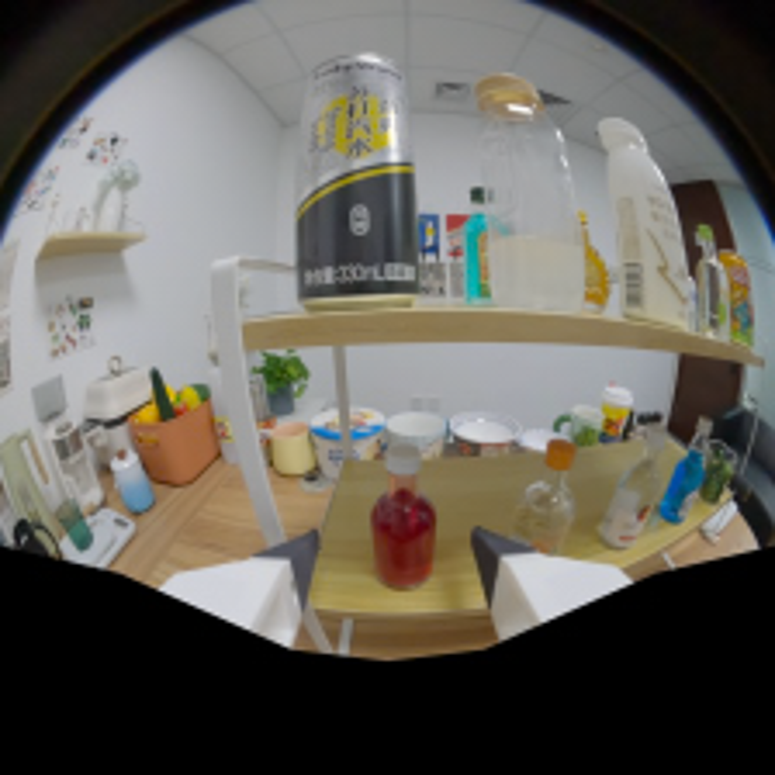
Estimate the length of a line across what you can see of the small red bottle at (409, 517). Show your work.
True size ≈ 3.4 cm
Edge pixels: (371, 517), (434, 517)
Size in the image = 434 - 371 = 63 px
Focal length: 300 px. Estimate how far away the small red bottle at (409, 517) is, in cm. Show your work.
Distance from the camera = focal length · true size / size in the image = 300 · 3.4 / 63 = 16.2 cm
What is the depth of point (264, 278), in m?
1.65
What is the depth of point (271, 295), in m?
1.76
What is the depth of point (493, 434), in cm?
57.4
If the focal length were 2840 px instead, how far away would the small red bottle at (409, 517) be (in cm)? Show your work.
Distance from the camera = focal length · true size / size in the image = 2840 · 3.4 / 63 = 153.3 cm
